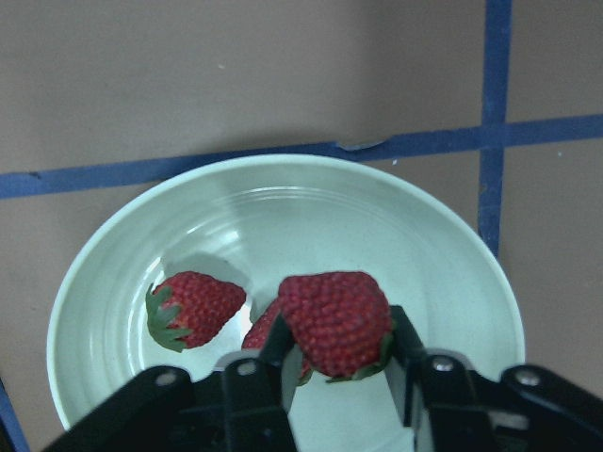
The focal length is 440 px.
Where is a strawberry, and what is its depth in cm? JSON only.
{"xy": [191, 305], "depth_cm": 16.6}
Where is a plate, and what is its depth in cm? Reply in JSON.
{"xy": [252, 221], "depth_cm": 17.8}
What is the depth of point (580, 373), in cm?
21.8
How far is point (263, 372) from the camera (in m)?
0.110
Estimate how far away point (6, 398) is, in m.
0.215
